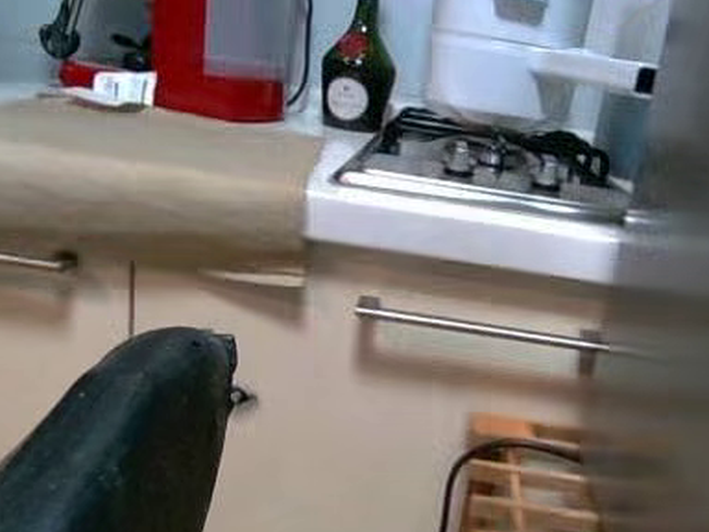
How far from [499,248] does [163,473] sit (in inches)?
19.39

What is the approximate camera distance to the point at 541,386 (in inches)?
22.83

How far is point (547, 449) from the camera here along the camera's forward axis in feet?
1.806

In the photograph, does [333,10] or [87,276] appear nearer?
[87,276]

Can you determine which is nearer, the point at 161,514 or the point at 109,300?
the point at 161,514

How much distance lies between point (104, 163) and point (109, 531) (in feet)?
1.812

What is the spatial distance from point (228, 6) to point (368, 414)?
0.524m

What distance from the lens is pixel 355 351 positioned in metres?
0.602

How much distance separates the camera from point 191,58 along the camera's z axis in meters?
0.889

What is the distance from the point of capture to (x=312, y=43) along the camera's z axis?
1058 mm

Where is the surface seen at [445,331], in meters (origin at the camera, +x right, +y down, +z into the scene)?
(0.073, 0.052, 0.583)

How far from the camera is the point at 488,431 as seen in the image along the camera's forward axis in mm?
575

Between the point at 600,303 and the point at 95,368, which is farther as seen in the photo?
the point at 600,303

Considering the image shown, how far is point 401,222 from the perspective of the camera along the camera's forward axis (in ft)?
1.839

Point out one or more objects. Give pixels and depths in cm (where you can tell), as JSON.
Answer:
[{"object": "pot", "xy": [510, 41], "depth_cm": 81.0}, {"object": "bottle", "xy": [360, 23], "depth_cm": 96.1}, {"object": "hob", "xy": [488, 161]}]

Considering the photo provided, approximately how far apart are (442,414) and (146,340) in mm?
536

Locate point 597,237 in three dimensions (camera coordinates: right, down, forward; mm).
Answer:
(182, -22, 543)

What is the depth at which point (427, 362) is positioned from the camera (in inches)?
23.39
